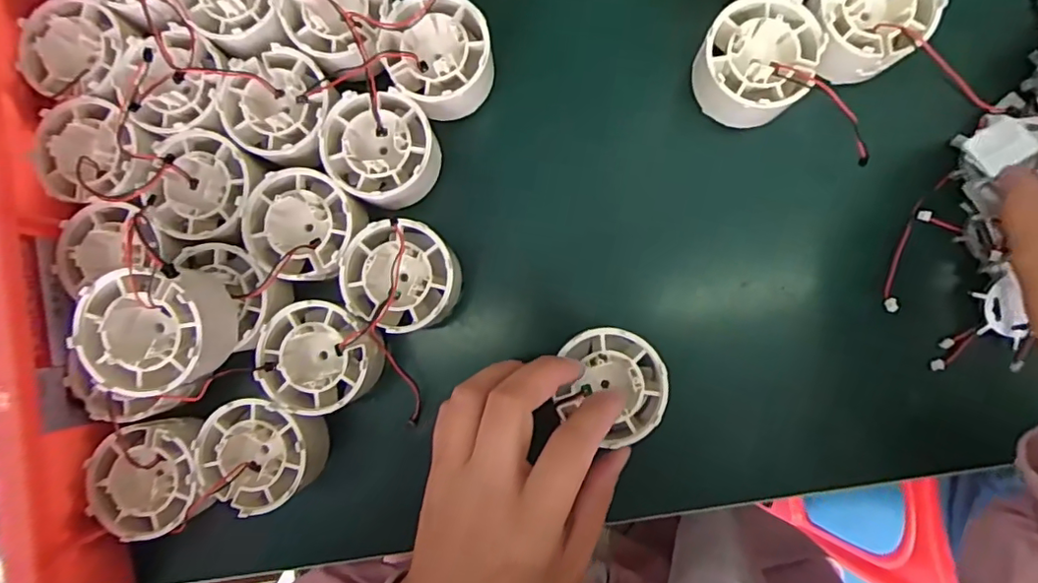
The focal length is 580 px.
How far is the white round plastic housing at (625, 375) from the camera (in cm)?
26.3
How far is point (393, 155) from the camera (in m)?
0.265
